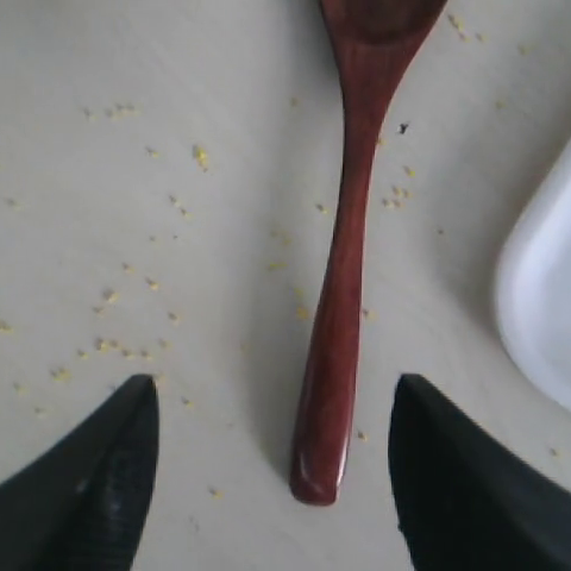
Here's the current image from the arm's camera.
[INFO] the wooden spoon depth along approach from the jaw tips (inches): 3.0
[INFO] jaw alignment to the wooden spoon (inches): right 1.1 and up 2.9
